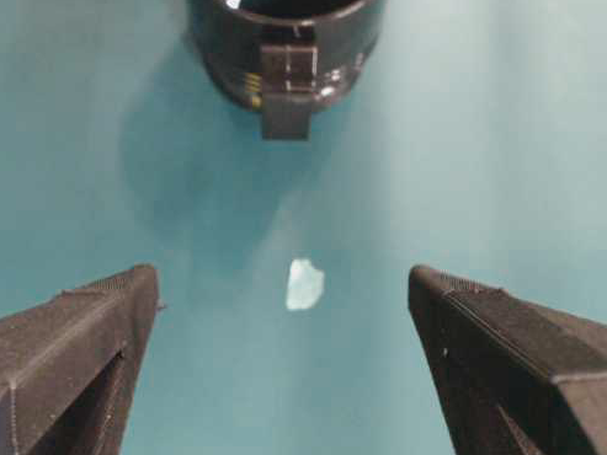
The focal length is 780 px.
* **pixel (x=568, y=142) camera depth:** 29.3 cm
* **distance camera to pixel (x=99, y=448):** 12.7 cm
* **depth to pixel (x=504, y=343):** 11.5 cm
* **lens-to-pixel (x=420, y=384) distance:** 26.1 cm
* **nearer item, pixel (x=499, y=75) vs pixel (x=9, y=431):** pixel (x=9, y=431)
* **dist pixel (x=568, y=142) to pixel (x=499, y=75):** 3.6 cm
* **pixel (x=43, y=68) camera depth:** 29.4 cm
